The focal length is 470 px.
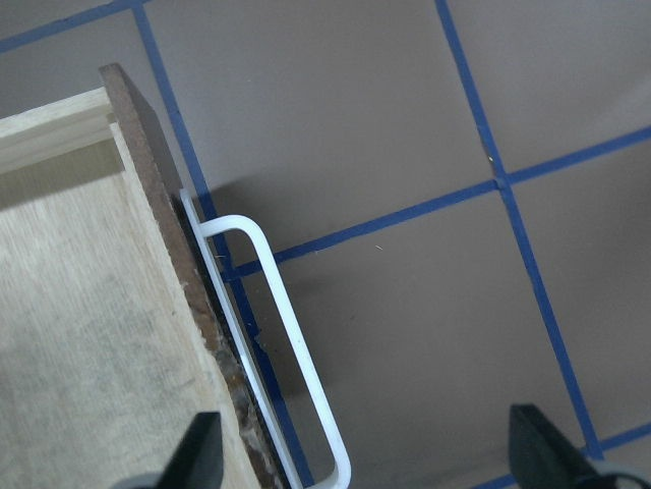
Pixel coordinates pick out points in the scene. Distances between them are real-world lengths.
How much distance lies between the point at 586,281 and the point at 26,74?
1.641 feet

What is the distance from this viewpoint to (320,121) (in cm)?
39.4

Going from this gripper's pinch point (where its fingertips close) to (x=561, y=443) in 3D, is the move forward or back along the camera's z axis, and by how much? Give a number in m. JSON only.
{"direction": "back", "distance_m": 0.040}

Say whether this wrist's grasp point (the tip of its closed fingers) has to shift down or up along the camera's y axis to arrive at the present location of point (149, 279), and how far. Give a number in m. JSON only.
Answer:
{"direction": "up", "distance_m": 0.037}

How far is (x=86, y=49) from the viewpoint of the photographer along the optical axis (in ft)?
1.271

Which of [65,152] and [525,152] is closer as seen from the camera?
[65,152]

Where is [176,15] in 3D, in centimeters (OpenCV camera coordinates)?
(-12.9, -18.7, 38.9)

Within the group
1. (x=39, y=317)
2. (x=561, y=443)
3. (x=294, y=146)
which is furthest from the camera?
(x=294, y=146)

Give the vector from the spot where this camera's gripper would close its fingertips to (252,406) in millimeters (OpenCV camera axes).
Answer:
(-50, 22, 75)

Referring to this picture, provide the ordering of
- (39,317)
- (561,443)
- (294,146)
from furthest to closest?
(294,146) → (39,317) → (561,443)

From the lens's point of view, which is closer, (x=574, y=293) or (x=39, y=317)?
(x=39, y=317)

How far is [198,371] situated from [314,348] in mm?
131

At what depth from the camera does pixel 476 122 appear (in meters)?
0.397

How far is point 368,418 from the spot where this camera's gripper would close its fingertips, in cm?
25.4

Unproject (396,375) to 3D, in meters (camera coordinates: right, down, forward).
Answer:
(0.055, 0.113, 0.397)

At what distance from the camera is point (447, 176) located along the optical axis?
15.62 inches

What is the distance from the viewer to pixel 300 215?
394 millimetres

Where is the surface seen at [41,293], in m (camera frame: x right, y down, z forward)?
(-0.170, 0.031, 0.273)

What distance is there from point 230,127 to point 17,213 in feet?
0.568

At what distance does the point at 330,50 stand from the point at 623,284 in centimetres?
31.9

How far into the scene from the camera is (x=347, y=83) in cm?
39.4

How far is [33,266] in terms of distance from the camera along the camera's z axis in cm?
27.3

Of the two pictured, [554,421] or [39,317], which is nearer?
[39,317]

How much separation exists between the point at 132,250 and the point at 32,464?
5.41 inches

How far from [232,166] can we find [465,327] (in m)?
0.238

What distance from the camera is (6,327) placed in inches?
10.70

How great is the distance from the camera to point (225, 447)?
0.283 metres
